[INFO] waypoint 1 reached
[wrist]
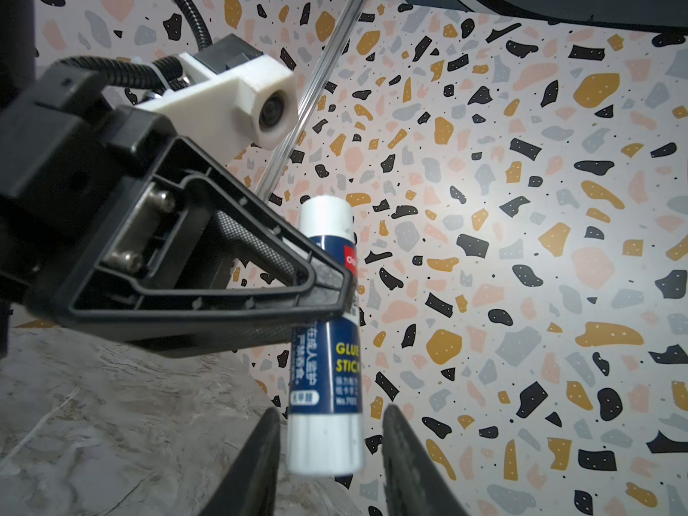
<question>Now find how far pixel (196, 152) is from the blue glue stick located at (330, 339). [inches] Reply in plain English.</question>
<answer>Somewhere around 3.0 inches.</answer>
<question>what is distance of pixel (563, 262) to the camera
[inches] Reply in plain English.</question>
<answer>The depth is 19.8 inches.</answer>
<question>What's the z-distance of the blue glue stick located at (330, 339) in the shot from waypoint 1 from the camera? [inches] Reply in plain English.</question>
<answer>Its depth is about 3.8 inches.</answer>
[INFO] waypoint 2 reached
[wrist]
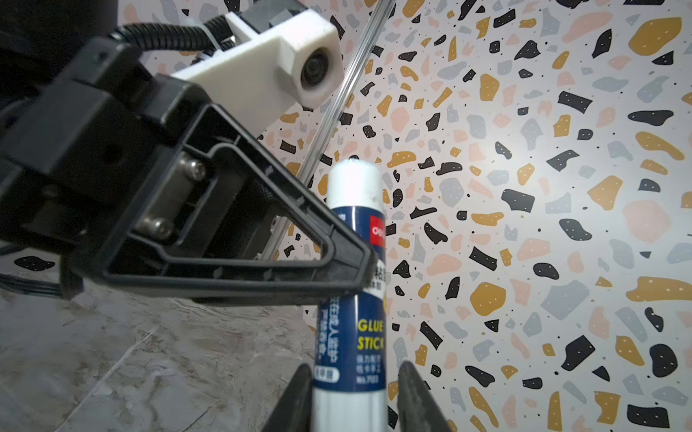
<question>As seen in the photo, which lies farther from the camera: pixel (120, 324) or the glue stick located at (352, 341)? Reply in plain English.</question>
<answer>That's pixel (120, 324).</answer>
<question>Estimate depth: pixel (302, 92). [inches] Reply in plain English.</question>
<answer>Approximately 5.7 inches.</answer>
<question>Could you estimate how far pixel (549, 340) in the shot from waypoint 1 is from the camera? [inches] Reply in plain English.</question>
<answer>I'd say 19.3 inches.</answer>
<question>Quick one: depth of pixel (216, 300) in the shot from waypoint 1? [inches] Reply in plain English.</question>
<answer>About 3.5 inches.</answer>
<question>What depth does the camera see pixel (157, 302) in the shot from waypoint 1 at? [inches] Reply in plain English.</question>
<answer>Maybe 3.3 inches.</answer>
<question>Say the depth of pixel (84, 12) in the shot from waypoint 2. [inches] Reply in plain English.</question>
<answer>Approximately 4.9 inches.</answer>
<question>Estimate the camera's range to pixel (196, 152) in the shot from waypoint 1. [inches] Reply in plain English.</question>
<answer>It's 3.9 inches away.</answer>
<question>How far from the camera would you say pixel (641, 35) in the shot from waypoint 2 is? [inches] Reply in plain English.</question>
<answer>18.0 inches from the camera.</answer>
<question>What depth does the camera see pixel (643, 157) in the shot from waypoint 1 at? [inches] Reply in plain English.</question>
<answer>Close to 19.0 inches.</answer>
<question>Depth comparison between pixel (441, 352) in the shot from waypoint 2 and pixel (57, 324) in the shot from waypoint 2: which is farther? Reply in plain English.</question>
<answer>Pixel (441, 352) in the shot from waypoint 2 is more distant.</answer>
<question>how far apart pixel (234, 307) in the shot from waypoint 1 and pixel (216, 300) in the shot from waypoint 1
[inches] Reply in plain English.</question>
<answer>It comes to 0.2 inches.</answer>
